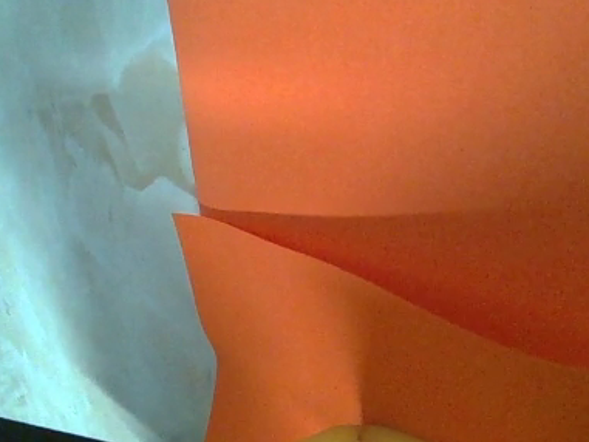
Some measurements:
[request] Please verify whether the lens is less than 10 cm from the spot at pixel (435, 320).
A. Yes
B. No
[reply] A
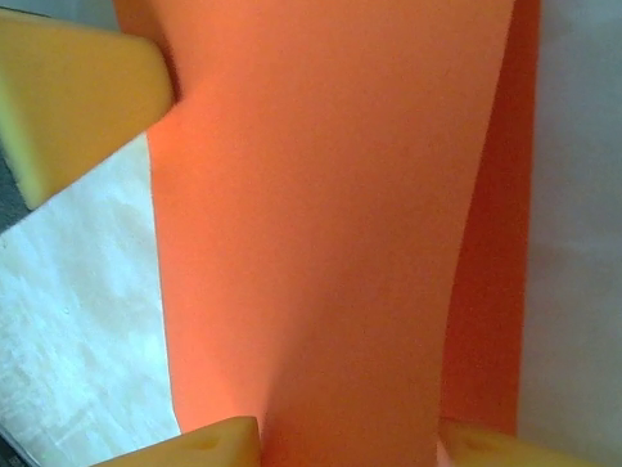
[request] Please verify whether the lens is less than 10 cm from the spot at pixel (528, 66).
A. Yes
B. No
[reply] A
